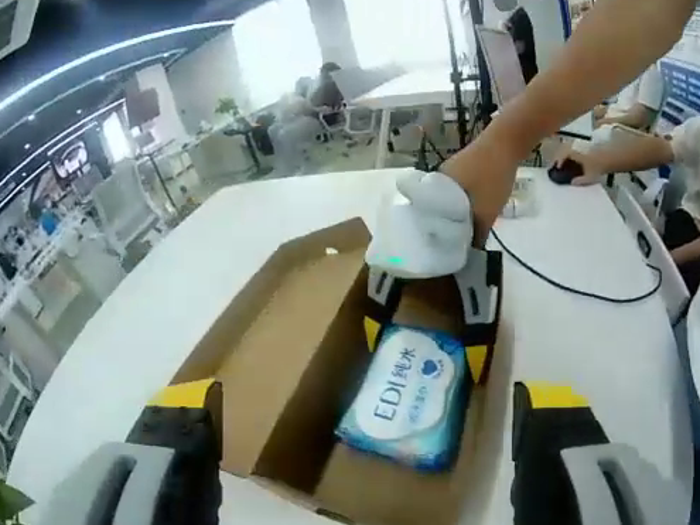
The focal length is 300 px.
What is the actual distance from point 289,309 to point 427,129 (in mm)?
2242

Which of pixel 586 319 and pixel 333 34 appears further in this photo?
pixel 333 34

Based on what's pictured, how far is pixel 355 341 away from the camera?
0.32 metres

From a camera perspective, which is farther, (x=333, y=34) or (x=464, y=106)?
(x=333, y=34)

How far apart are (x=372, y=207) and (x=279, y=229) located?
0.689ft

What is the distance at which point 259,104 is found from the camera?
4.17m

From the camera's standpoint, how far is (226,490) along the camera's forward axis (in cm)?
23.5

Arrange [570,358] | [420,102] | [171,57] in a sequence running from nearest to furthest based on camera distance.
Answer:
[570,358], [420,102], [171,57]

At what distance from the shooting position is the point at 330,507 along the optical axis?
0.17 m

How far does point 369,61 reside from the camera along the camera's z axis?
12.071 ft

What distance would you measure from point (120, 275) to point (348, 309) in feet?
9.42

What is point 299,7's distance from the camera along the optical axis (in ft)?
10.99

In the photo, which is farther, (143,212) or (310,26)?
(310,26)

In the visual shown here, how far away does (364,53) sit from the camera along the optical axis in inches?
142.59

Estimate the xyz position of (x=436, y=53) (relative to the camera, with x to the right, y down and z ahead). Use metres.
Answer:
(1.167, -2.898, 3.278)

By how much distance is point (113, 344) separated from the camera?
0.48m

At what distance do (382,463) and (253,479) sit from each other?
4.97 inches

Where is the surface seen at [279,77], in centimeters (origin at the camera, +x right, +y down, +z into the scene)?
(-121.1, -307.1, 420.3)

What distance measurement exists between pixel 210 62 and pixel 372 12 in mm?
3106

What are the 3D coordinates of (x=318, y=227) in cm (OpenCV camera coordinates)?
(-6.4, -7.3, 61.2)

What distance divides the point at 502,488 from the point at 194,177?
4.85 m

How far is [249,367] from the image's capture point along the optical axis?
0.29 meters

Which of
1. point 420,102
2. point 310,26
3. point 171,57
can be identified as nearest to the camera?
point 420,102
